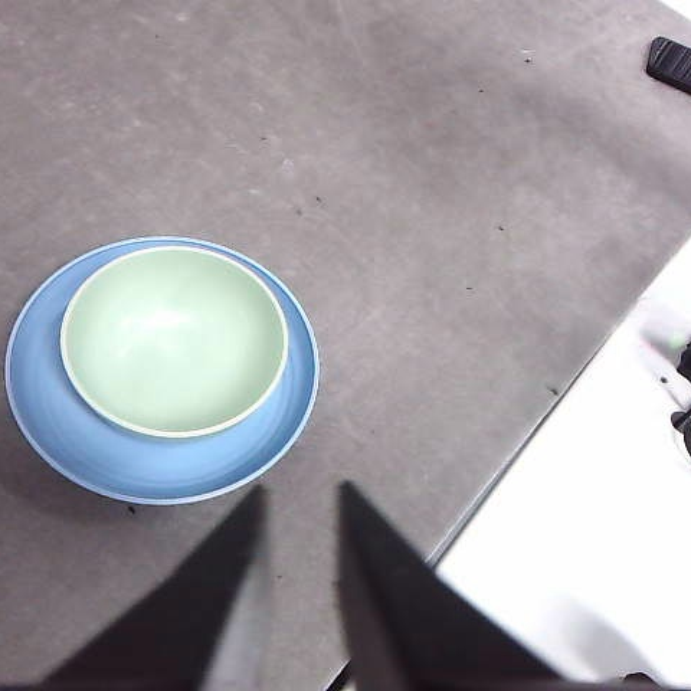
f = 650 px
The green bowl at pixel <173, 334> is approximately 13.6cm in width.
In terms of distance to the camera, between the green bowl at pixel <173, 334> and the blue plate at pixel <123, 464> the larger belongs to the green bowl.
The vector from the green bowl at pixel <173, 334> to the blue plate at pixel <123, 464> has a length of 10.8cm.
